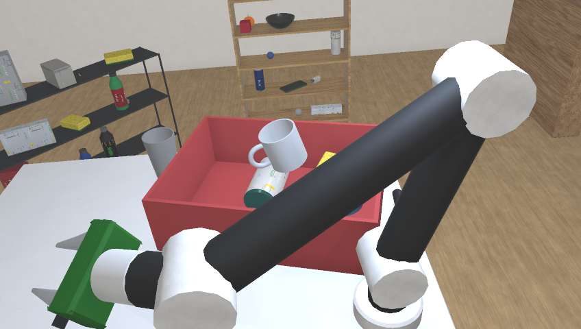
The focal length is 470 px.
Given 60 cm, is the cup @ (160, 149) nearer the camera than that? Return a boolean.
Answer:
False
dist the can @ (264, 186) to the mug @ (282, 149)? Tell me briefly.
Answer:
7.9 cm
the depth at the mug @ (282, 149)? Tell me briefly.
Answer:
88.0 cm or so.
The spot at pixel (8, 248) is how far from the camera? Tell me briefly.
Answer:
Maybe 89.8 cm.
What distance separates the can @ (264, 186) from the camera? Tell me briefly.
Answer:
Around 89.4 cm.
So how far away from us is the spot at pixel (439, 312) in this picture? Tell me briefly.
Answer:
It's about 71.2 cm away.
